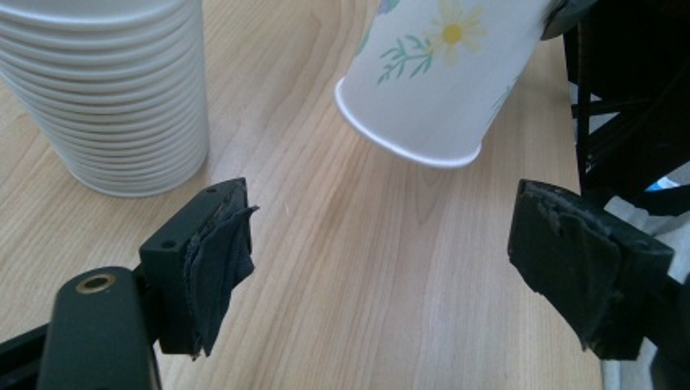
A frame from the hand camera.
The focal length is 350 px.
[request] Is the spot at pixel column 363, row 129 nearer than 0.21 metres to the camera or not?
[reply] Yes
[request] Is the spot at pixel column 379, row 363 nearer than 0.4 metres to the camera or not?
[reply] Yes
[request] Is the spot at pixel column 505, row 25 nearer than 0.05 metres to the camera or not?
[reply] No
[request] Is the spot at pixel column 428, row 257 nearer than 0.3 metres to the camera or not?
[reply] Yes
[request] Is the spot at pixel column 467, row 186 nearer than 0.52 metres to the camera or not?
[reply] Yes
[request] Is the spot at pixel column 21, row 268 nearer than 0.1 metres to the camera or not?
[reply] No
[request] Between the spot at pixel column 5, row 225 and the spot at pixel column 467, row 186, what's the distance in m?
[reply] 0.256 metres
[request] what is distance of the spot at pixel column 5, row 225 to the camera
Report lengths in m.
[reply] Roughly 0.157 metres.
